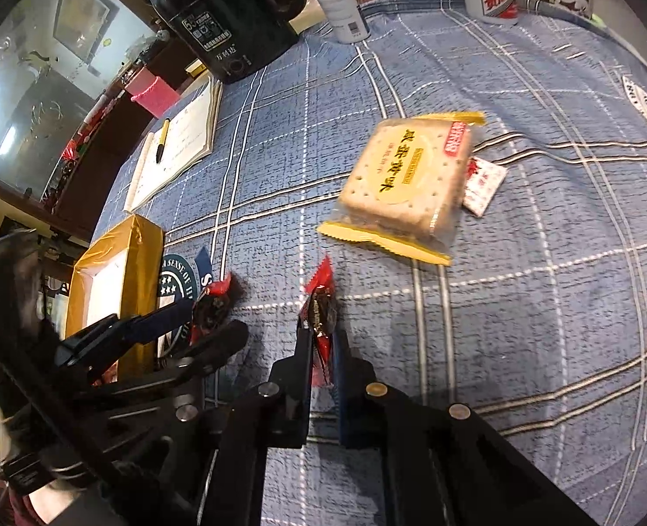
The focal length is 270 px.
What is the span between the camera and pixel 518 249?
12.2 cm

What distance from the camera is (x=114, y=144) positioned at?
36.04 inches

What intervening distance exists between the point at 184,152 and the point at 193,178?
2.27 inches

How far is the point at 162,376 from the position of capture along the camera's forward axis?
0.100 metres

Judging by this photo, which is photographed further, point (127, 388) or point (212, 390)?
point (212, 390)

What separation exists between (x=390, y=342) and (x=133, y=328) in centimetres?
16.3

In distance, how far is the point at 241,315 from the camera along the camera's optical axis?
179mm

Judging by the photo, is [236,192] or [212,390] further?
[236,192]

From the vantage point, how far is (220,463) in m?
0.046

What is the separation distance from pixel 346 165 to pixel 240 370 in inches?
6.37

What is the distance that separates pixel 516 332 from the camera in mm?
110

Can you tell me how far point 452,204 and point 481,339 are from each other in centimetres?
7.0

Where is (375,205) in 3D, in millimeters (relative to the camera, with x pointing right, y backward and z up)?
(28, -142, 31)

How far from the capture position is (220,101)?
1.048ft

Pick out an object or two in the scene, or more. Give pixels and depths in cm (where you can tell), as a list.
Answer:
- yellow-edged cracker packet [407,182]: 13.4 cm
- small white-and-red sachet [484,184]: 13.2 cm
- black kettle [233,19]
- pink cup [154,89]: 42.5 cm

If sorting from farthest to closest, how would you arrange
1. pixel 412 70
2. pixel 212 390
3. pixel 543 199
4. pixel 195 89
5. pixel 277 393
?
pixel 195 89 > pixel 412 70 > pixel 212 390 > pixel 543 199 > pixel 277 393

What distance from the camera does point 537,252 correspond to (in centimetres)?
11.6

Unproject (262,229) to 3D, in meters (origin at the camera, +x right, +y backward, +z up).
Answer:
(-0.045, -0.197, 0.025)
